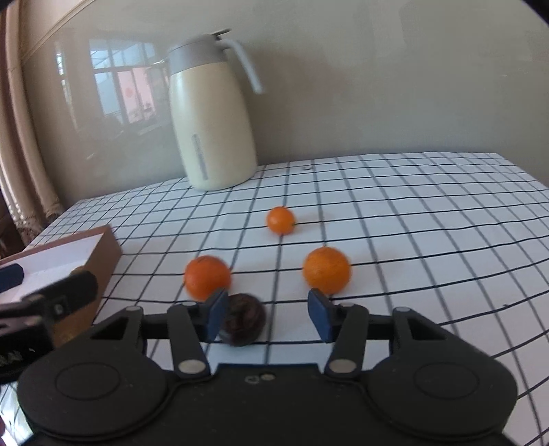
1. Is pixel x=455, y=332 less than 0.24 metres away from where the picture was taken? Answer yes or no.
Yes.
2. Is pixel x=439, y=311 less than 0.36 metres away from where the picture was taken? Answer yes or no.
Yes.
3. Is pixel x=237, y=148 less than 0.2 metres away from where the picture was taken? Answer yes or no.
No.
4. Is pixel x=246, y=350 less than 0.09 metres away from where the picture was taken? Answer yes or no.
No.
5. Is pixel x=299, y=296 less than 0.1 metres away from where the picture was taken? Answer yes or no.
No.
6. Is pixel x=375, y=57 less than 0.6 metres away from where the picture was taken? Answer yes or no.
Yes.
